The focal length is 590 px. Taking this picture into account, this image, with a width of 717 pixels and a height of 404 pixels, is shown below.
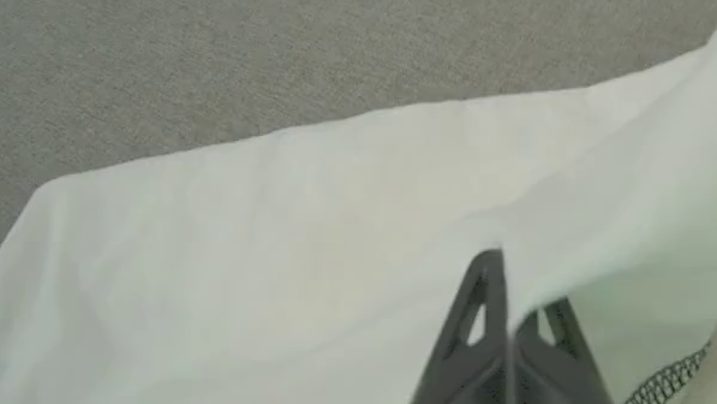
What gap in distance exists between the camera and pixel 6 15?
0.335 meters

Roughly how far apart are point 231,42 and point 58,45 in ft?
0.268

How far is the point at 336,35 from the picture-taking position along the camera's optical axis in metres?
0.283

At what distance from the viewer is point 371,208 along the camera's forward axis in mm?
202

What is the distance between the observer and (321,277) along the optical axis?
0.195 meters

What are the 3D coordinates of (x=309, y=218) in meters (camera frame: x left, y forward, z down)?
(0.015, 0.207, 0.006)

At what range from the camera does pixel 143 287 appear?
0.211 meters

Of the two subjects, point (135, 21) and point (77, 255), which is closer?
point (77, 255)

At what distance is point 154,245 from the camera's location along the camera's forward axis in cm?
21.9

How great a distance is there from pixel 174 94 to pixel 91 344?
11.5cm

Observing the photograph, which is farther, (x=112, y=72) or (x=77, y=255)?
(x=112, y=72)

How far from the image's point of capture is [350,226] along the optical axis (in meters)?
0.201

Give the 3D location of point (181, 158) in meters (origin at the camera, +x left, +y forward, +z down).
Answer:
(0.065, 0.252, -0.017)

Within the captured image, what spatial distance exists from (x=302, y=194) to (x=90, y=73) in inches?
5.45

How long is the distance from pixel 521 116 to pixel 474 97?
3.6cm

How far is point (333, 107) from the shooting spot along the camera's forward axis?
0.258 m

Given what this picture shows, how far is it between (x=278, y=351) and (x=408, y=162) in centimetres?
7.5

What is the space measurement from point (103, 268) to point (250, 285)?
0.171 ft

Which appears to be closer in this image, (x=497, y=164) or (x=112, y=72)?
(x=497, y=164)

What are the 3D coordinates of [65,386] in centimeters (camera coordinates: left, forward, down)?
(8.3, 19.9, 5.4)

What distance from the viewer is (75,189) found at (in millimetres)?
254
